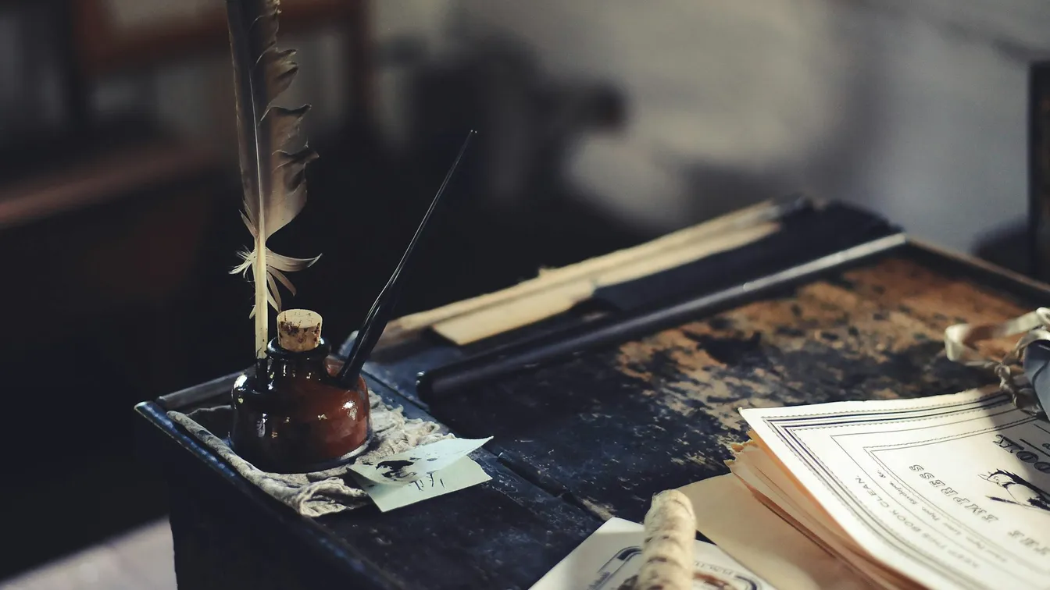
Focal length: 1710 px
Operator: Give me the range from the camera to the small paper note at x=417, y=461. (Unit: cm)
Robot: about 77 centimeters
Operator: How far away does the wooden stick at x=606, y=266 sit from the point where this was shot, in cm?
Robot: about 103 centimeters
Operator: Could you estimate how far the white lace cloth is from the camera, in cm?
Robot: about 74 centimeters
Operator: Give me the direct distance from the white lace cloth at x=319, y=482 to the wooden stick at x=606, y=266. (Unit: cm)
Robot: about 33 centimeters
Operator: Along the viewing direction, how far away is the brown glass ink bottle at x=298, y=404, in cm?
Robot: about 75 centimeters
